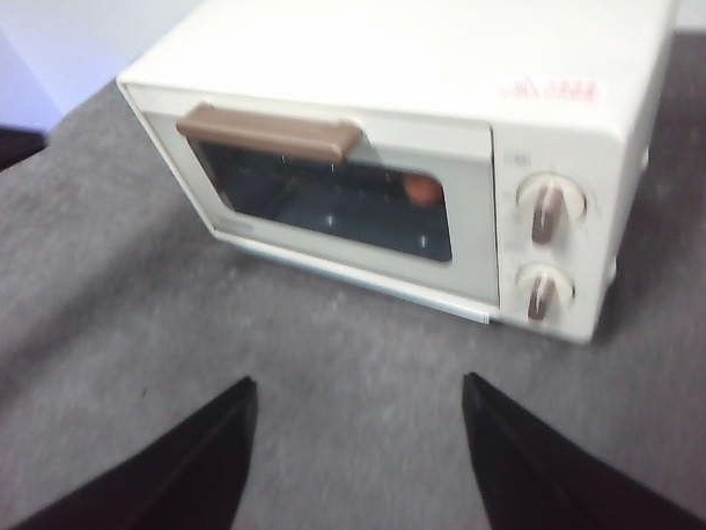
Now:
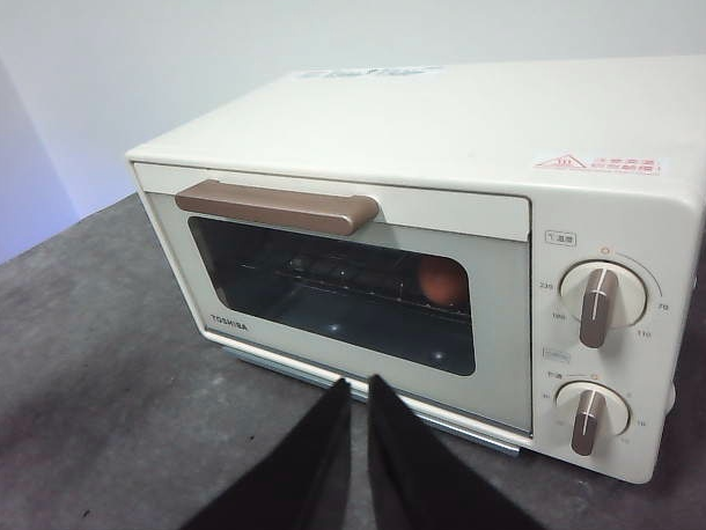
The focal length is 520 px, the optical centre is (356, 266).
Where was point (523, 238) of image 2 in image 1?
[487, 158]
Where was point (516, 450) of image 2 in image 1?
[487, 319]
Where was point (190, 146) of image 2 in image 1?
[179, 68]
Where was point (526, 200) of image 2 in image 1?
[488, 128]
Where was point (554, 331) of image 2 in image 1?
[514, 230]
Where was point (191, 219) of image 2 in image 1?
[190, 138]
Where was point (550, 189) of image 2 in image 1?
[507, 120]
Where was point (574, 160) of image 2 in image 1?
[530, 86]
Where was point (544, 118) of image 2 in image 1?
[510, 31]
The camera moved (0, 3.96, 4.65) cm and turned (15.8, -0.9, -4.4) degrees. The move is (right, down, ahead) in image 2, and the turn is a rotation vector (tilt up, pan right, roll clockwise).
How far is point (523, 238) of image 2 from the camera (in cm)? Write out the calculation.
Match in image 1: (487, 158)
Lens distortion: small
Without the rotation = (487, 158) rotated by (-15.8, 0.9, 4.4) degrees = (496, 313)
Parallax in y = 313 - 238 = 75 px
Pixels from centre = 313 - 266 = 47 px
Depth = (focal length * move down - pixels from centre * move ahead) / parallax = (520 * 3.96 - 47 * 4.65) / 75 = (2059.2 - 218.55) / 75 = 1840.65 / 75 = 24.5 cm
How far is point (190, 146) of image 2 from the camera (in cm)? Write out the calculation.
Match in image 1: (179, 68)
Lens distortion: small
Without the rotation = (179, 68) rotated by (-15.8, 0.9, 4.4) degrees = (209, 209)
Parallax in y = 209 - 146 = 63 px
Pixels from centre = 209 - 266 = -57 px
Depth = (focal length * move down - pixels from centre * move ahead) / parallax = (520 * 3.96 - (-57) * 4.65) / 63 = (2059.2 - (-265.05)) / 63 = 2324.25 / 63 = 36.9 cm
